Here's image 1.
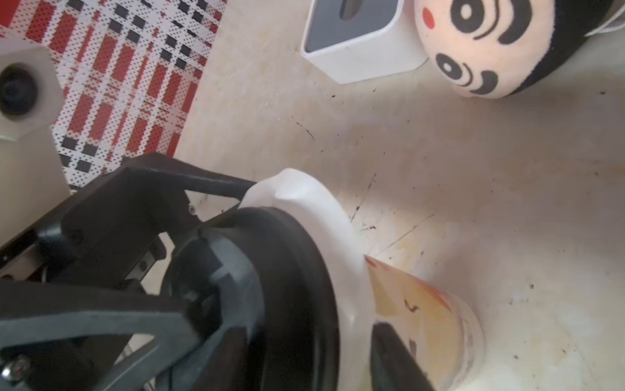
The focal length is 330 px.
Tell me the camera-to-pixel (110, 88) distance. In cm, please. 63.1 cm.
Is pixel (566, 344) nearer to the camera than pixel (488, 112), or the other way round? Pixel (566, 344).
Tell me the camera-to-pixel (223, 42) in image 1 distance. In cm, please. 65.3 cm.
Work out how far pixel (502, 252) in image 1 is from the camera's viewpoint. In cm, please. 23.0 cm.
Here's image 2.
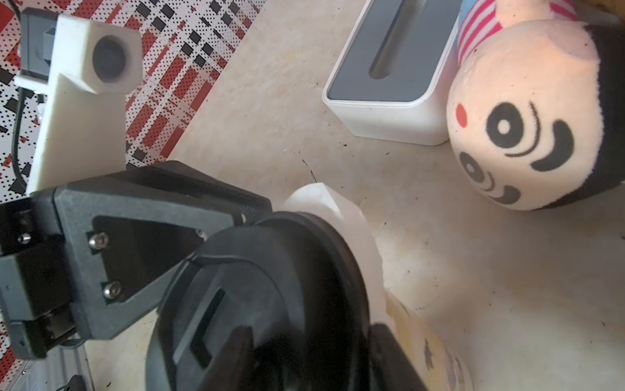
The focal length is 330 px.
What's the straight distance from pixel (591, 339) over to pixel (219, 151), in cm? 45.5 cm.
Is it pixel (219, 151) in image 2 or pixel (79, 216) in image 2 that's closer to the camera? Pixel (79, 216) in image 2.
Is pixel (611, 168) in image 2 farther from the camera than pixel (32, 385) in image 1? Yes.
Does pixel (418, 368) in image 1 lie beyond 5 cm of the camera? Yes.
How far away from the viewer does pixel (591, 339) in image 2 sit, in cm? 19.5 cm.
